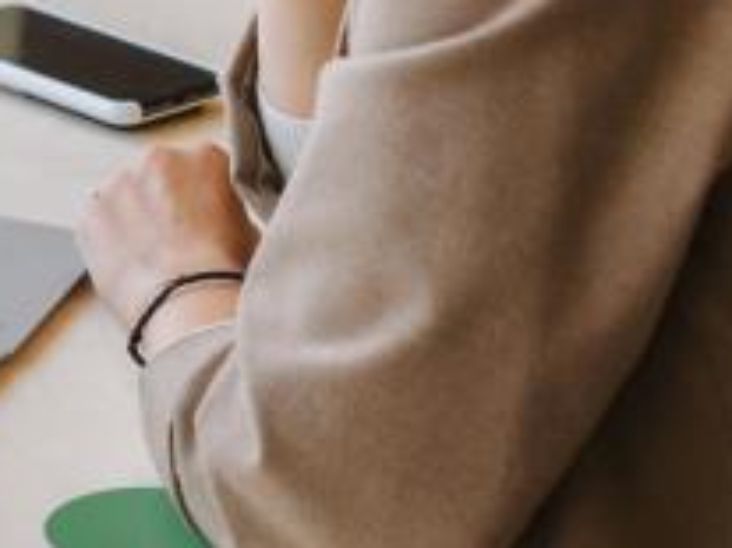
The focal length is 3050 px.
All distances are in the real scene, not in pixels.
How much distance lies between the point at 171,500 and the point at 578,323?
21 cm

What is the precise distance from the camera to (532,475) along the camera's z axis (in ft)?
3.48

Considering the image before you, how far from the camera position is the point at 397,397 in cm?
104

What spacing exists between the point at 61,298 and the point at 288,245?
257 mm

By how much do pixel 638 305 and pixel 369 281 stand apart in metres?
0.09

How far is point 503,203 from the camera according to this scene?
1.01 metres

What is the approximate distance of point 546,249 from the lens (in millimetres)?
1014

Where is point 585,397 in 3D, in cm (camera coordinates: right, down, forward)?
(8, 4, 105)

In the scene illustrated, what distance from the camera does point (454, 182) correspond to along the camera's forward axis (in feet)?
3.33

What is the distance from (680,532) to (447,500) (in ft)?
0.33

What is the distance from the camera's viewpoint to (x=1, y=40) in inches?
59.4

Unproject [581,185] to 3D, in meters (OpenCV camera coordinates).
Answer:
(0.07, -0.03, 1.01)

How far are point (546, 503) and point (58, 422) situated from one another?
0.22m

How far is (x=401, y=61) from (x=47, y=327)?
33cm

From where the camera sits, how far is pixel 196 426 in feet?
3.71

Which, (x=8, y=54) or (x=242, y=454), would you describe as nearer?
(x=242, y=454)

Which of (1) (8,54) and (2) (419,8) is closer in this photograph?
(2) (419,8)

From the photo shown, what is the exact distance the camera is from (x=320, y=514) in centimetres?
107

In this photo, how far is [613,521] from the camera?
1107 mm

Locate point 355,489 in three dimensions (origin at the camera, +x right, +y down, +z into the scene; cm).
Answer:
(0, 8, 107)

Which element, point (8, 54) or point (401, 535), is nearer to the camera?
point (401, 535)
